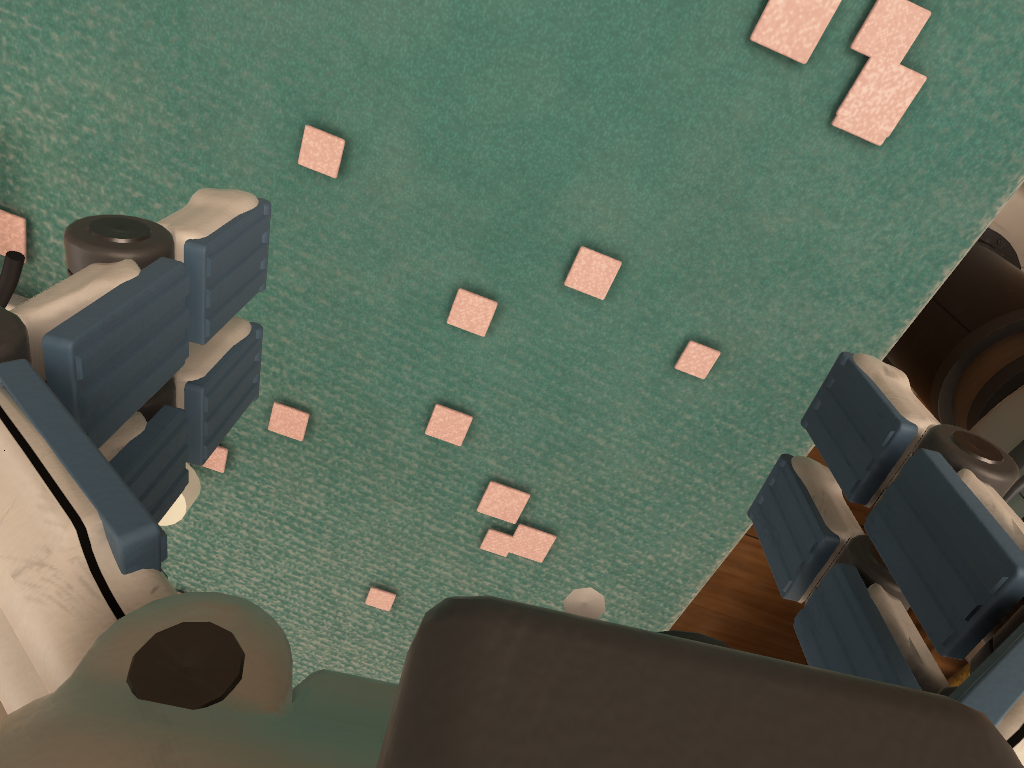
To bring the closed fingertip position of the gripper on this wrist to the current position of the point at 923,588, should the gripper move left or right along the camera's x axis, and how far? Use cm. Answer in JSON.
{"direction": "right", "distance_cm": 5.8}

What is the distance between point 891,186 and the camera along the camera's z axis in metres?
0.41

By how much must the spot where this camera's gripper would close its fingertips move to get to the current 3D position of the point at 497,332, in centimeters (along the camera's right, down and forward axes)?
(-1.6, -3.4, 33.3)

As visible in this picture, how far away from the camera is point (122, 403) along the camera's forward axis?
0.309 ft

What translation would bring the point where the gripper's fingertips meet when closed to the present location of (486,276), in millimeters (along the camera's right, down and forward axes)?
(-23, -71, 312)

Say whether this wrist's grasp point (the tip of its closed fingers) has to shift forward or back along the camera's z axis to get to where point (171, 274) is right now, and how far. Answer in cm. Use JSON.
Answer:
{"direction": "back", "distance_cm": 5.0}

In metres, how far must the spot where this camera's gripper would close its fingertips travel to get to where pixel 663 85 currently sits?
0.31

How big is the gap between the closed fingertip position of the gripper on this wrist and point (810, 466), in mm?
65

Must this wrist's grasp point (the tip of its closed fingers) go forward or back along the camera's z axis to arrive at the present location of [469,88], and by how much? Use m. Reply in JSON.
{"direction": "forward", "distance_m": 0.251}

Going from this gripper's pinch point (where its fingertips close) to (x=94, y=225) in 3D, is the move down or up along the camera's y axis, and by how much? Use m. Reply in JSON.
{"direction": "up", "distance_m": 0.022}

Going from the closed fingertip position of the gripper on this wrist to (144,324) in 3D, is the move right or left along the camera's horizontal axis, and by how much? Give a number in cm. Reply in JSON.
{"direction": "left", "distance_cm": 5.7}

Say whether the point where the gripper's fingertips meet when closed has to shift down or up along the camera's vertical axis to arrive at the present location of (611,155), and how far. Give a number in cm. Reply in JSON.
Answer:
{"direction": "up", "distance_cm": 13.8}

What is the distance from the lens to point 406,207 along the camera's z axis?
44.1cm

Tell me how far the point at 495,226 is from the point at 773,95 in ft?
0.60

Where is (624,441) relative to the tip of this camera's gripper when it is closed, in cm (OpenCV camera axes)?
(8.2, 4.7, 37.4)

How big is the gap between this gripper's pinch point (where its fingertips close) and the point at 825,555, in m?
0.07

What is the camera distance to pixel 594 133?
1.338 ft

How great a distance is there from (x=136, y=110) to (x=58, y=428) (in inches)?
17.26

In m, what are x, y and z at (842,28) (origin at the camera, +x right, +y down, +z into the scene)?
(0.181, -0.195, 0.369)

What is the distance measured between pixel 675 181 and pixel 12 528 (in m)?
0.41
